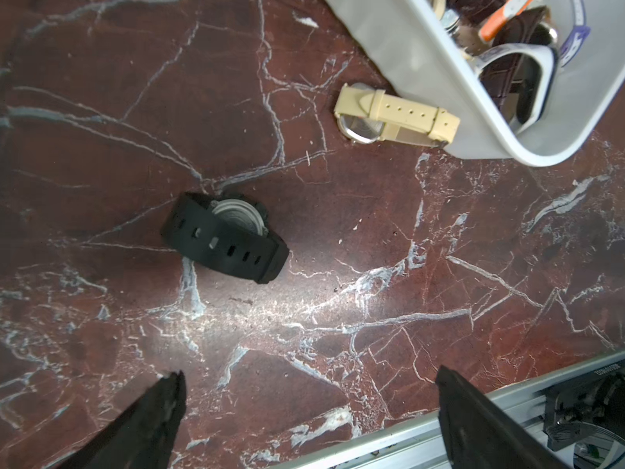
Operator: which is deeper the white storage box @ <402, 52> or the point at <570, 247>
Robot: The farther one is the point at <570, 247>.
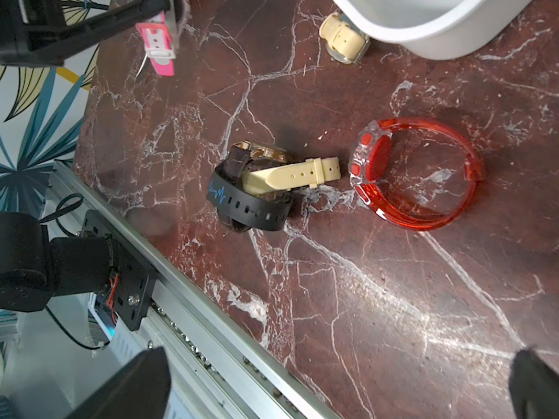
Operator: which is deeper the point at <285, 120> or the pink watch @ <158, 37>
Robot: The farther one is the point at <285, 120>.
